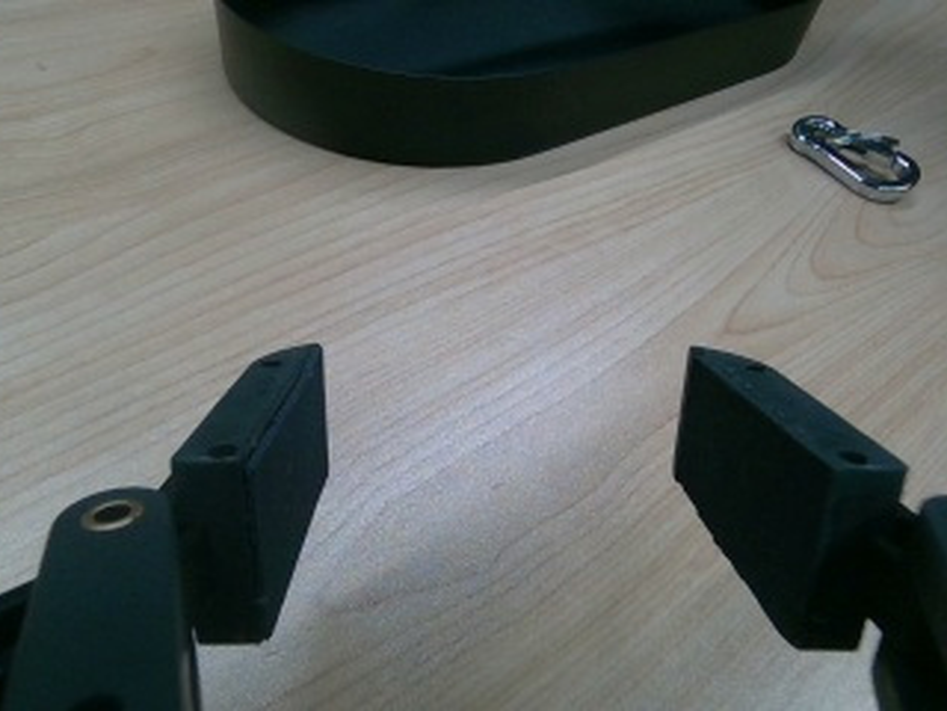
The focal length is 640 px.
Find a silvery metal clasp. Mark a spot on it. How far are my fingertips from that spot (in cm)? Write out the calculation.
Where the fingertips would meet: at (496, 398), depth ≈ 11.4 cm
Silvery metal clasp: at (862, 158), depth ≈ 23.3 cm
Forward = object depth − fingertip depth = 23.3 − 11.4 = 11.9 cm
Right of the fingertips ≈ 14.5 cm
Down from the fingertips ≈ -8.0 cm
Distance = √(forward² + right² + down²) = √(11.9² + 14.5² + (-8.0)²) = 20.4 cm
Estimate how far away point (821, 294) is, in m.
0.190
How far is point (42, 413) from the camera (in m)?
0.139
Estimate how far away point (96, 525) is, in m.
0.065
